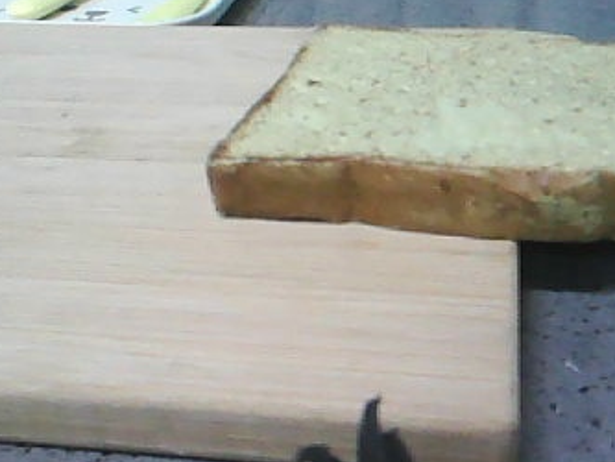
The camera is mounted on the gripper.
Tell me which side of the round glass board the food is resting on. The board is not round glass; it is a straight-edged wooden one, and the food is at its right side.
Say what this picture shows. A thick slice of bread lies on a light wooden board, hanging over its right edge.
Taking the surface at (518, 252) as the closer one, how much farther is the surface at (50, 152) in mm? 65 millimeters.
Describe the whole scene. A slice of bread with a brown crust sits on a pale wooden board and extends past the board's right edge. The board rests on a dark, speckled surface, and part of a white item with yellowish-green shapes on it shows at the top left. Dark pointed tips, probably the gripper's, poke in at the bottom.
